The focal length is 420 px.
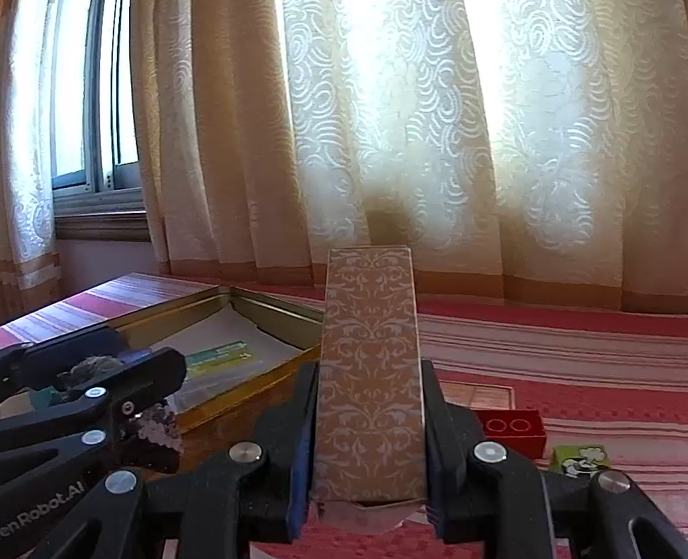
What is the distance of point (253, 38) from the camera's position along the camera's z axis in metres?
0.476

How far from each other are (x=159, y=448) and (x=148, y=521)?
10.4 cm

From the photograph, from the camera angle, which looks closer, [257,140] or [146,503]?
[146,503]

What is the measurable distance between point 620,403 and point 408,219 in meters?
0.331

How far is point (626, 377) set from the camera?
30.0 centimetres

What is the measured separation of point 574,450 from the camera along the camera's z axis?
0.192m

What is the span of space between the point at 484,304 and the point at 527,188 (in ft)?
0.495

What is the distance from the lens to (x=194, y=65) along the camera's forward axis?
523 millimetres

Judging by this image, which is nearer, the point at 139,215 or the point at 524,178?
the point at 524,178

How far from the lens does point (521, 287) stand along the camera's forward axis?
47.9 cm

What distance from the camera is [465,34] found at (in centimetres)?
38.8

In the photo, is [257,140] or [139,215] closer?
[257,140]

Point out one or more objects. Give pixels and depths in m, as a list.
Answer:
- tall brown patterned box (370,341): 0.105 m
- small green cube (581,459): 0.183 m

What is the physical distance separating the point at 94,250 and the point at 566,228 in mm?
940

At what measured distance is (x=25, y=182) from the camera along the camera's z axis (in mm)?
763

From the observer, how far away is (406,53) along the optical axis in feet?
1.415

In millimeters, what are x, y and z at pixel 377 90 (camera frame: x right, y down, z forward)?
(41, -239, 489)

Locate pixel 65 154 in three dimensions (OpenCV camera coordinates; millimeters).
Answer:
(-802, -347, 952)
